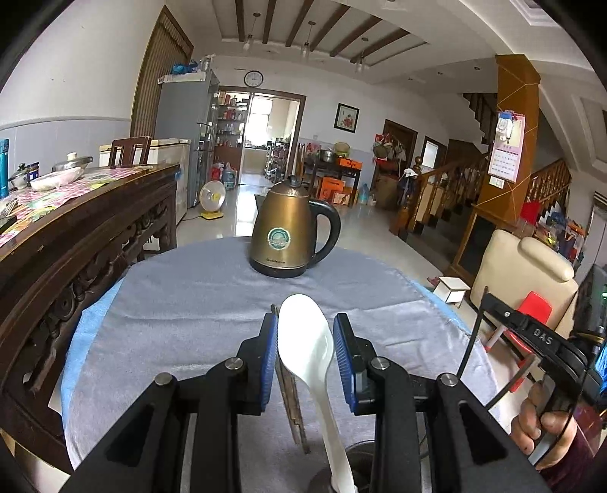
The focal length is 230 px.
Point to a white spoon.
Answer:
(309,353)

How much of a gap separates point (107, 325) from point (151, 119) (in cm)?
280.8

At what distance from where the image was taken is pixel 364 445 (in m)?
0.157

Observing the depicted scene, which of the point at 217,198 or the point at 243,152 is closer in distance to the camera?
the point at 217,198

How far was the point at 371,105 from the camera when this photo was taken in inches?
158.97

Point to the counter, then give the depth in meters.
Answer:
[189,303], 0.415 meters

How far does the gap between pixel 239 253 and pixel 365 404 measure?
615mm

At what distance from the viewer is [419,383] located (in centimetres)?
6.5

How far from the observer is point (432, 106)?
404.3 centimetres

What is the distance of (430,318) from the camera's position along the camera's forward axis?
514 millimetres

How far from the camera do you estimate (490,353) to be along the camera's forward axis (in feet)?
3.914

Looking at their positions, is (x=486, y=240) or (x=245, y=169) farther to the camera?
(x=245, y=169)

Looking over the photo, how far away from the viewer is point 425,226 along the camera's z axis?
3065mm

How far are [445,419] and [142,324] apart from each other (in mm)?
440

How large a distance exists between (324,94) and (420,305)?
4750mm

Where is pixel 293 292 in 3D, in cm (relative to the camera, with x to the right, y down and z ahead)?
(-2.3, 7.3, 52.0)

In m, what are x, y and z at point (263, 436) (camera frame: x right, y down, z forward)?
(-0.049, 0.220, 0.227)

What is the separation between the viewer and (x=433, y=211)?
122.84 inches

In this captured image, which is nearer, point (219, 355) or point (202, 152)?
point (219, 355)
